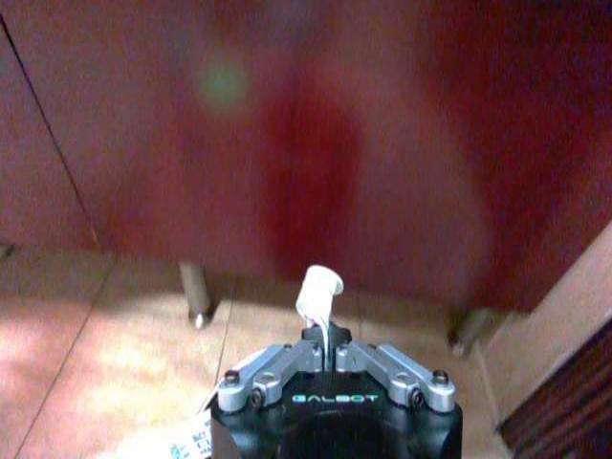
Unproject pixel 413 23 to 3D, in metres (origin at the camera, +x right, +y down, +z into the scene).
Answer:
(0.111, -0.169, 0.325)

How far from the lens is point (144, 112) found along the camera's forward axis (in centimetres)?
39.2

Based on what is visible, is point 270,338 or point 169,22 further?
point 270,338

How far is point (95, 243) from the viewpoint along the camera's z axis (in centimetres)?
52.5

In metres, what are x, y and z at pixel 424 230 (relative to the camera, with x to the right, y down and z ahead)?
(0.177, -0.007, 0.477)

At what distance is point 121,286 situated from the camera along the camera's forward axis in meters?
0.729

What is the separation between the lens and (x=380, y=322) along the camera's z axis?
2.528 feet

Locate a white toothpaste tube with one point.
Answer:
[319, 290]

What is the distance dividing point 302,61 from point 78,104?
11.28 inches

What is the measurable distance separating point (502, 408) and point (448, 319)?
0.616 ft

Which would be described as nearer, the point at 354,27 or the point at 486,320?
the point at 354,27

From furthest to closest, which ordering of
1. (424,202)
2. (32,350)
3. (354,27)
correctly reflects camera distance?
(32,350)
(424,202)
(354,27)

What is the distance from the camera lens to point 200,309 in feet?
2.271

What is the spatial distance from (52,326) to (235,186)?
53.2 cm

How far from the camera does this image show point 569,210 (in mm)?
443

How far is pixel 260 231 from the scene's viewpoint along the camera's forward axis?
493 millimetres

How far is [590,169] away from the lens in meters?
0.406

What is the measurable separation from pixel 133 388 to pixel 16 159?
1.204 feet
